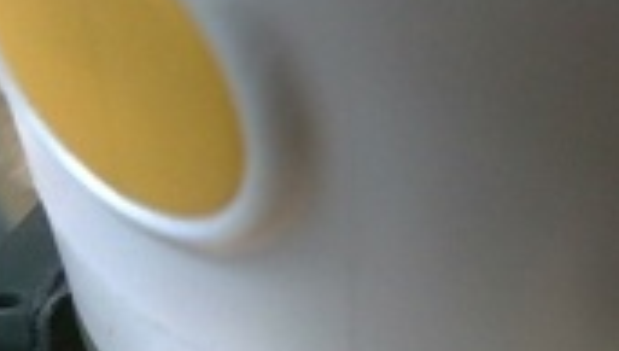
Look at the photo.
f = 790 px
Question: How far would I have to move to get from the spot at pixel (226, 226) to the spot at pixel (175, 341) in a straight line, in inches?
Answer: approx. 0.6in

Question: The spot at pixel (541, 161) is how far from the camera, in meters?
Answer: approx. 0.042m

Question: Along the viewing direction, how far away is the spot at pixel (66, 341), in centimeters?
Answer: approx. 7.5cm

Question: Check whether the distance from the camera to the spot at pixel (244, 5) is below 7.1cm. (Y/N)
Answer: Y

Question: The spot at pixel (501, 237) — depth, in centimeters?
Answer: approx. 4.5cm

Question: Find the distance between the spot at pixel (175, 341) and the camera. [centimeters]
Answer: approx. 6.2cm

